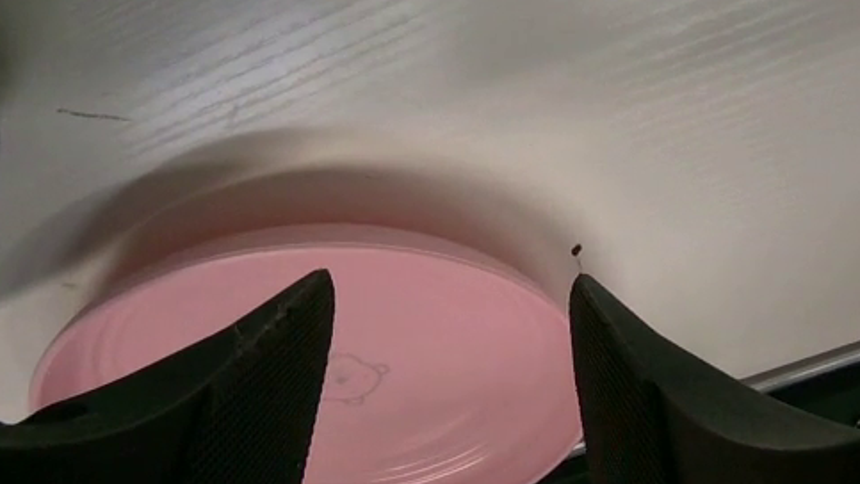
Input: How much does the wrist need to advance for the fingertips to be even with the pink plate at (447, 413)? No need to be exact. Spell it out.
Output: Four centimetres.
